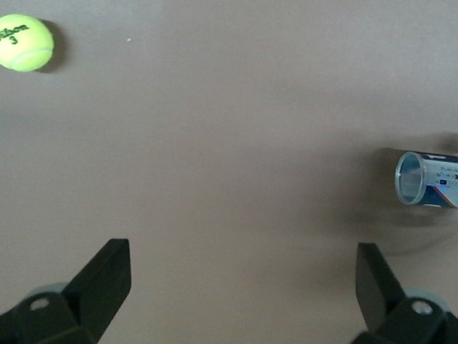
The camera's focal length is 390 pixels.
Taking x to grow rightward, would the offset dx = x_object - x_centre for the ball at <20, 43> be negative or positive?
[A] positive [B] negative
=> [B] negative
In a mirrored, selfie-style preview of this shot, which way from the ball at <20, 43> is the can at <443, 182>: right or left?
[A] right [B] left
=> [B] left
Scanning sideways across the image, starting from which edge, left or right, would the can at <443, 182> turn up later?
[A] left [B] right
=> [A] left
